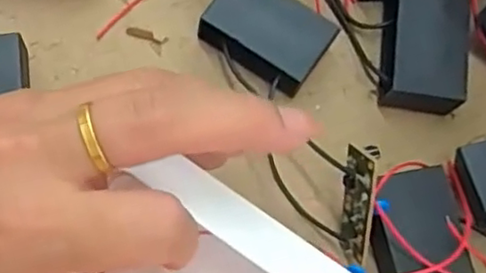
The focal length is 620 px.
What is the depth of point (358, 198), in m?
0.220
